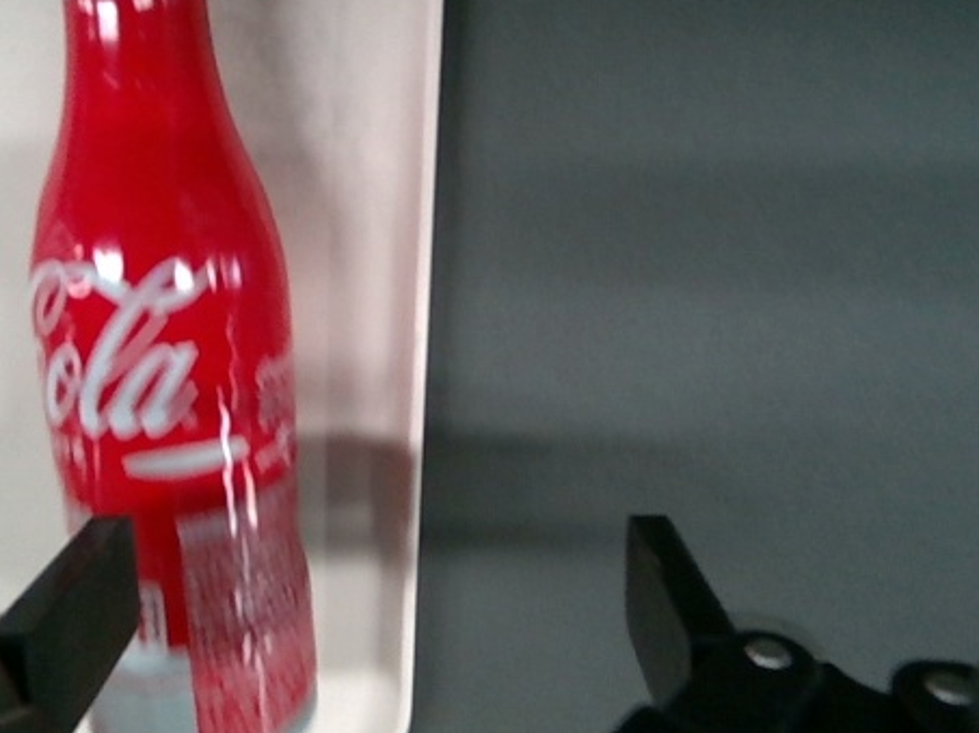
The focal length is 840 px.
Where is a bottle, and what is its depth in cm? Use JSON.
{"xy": [158, 267], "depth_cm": 14.2}
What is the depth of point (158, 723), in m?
0.154
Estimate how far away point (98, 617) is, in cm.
12.4
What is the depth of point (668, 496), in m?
0.223
